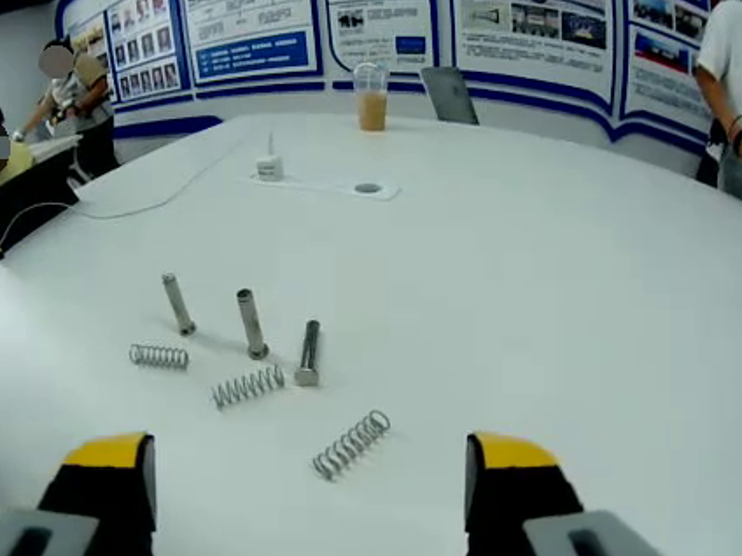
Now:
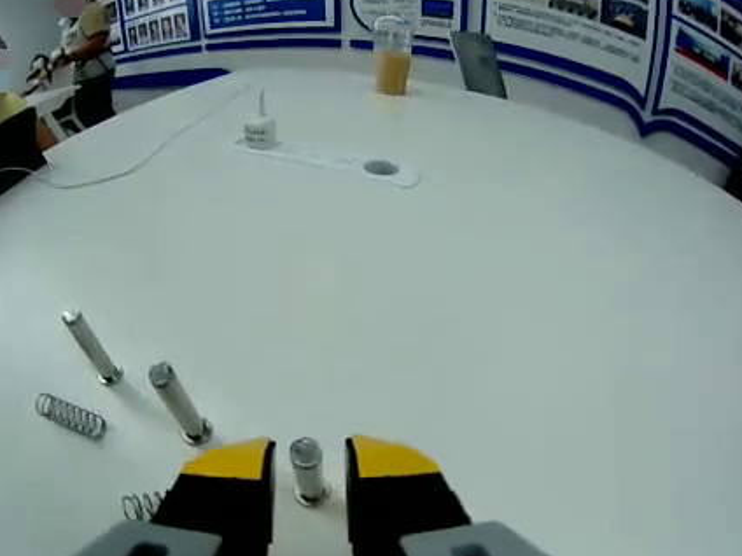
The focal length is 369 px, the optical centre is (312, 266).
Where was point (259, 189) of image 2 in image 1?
[276, 209]
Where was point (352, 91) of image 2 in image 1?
[340, 130]
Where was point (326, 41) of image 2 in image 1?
[310, 84]
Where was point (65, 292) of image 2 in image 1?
[134, 286]
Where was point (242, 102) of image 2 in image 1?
[252, 143]
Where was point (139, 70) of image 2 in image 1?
[135, 120]
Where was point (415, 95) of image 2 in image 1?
[394, 129]
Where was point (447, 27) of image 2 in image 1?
[420, 62]
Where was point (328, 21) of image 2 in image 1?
[310, 66]
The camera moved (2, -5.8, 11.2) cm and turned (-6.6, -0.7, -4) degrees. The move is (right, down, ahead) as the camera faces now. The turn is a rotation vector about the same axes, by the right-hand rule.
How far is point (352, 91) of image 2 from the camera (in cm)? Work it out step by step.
Same point in image 1: (340, 130)
Lens distortion: too large to triangulate
Depth by eye ≈ 74.5 cm
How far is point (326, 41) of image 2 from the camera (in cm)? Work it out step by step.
Same point in image 1: (310, 84)
Lens distortion: too large to triangulate
Depth by eye ≈ 202.1 cm
